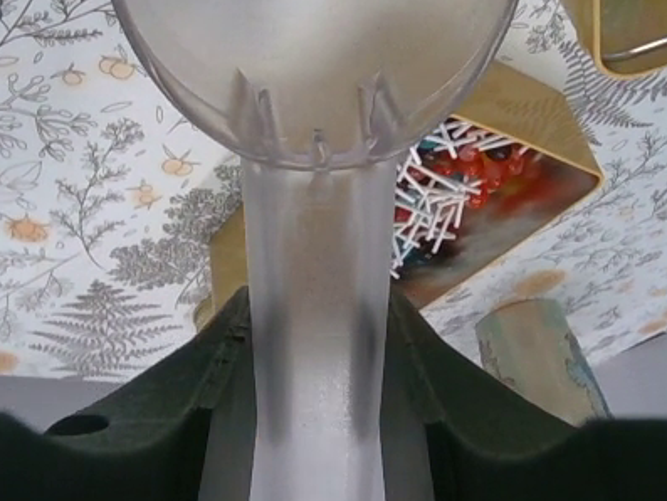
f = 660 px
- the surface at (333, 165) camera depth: 3.7 inches.
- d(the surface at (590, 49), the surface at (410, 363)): 6.6 inches.
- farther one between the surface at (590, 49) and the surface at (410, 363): The surface at (590, 49).
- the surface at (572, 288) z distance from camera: 21.0 inches.
